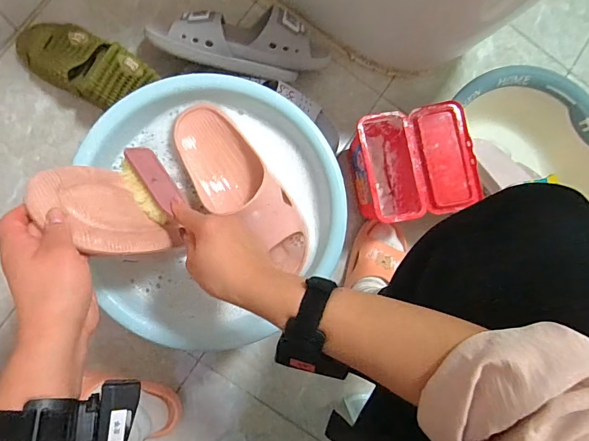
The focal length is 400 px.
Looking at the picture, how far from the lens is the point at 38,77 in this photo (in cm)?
71.0

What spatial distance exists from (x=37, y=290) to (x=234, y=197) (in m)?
0.28

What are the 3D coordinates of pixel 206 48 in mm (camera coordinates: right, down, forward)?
(-149, -288, 667)

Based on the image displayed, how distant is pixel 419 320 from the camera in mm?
294

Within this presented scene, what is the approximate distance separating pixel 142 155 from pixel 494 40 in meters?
0.84

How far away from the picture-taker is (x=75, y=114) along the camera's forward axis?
0.71 metres

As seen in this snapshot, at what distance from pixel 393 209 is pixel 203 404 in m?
0.50

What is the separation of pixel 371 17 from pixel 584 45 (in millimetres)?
556

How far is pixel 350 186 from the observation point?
78.9cm

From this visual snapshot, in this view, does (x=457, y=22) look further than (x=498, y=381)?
Yes

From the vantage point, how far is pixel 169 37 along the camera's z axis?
2.132ft

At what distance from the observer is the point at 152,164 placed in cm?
46.3

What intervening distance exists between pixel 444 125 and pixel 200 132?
413 millimetres

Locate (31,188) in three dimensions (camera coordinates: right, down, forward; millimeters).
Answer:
(-240, -29, 357)

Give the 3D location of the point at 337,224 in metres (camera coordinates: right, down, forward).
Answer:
(0.057, 0.006, 0.525)

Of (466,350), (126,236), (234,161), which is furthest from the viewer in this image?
(234,161)

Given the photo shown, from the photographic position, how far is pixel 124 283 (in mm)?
496

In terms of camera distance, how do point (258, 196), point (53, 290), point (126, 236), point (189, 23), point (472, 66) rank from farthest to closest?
point (472, 66) > point (189, 23) > point (258, 196) > point (126, 236) > point (53, 290)

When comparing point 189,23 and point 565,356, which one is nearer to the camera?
point 565,356

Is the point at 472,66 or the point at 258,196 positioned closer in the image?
the point at 258,196

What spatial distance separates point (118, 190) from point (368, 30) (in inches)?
25.93

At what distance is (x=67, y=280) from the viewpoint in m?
0.30

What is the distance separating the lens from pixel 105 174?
16.68 inches
